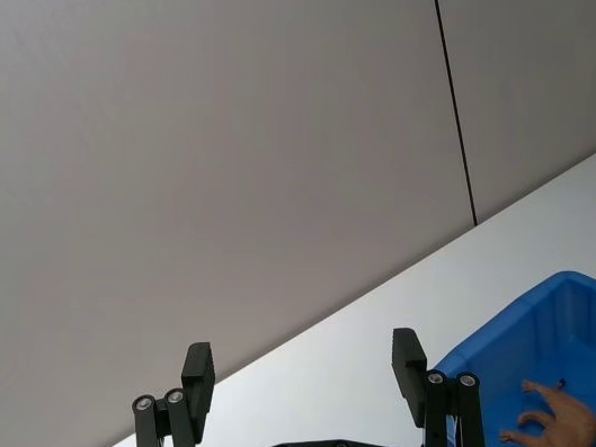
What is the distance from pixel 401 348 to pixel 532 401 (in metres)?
0.26

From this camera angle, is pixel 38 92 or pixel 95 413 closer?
pixel 38 92

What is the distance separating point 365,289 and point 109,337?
0.28 m

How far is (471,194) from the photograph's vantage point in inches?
21.45

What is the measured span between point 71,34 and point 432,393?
33.1cm

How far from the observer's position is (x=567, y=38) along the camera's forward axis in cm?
52.9

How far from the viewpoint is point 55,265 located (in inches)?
14.19

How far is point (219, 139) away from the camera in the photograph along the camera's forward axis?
38.7 centimetres

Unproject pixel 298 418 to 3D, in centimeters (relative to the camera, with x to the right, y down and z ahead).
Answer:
(0.0, 17.6, 40.9)

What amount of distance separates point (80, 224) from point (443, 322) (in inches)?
13.84

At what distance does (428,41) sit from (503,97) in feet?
0.43

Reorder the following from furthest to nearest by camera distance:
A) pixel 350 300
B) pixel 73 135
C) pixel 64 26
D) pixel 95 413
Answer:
1. pixel 350 300
2. pixel 95 413
3. pixel 73 135
4. pixel 64 26

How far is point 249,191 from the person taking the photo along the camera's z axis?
1.365ft

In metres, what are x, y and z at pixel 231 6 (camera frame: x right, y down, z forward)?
(-0.055, -0.180, 0.356)

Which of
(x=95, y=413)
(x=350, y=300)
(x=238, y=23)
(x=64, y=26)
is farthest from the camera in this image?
(x=350, y=300)

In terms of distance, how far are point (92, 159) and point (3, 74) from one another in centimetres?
8.4

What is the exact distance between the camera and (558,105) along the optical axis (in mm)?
559

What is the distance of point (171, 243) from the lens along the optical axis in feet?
1.31

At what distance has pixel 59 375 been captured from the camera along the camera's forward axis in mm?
392

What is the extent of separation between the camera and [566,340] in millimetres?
380

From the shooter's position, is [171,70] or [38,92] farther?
[171,70]

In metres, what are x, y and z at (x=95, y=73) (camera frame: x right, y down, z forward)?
(-0.155, -0.115, 0.329)

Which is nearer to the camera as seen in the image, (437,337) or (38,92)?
(38,92)
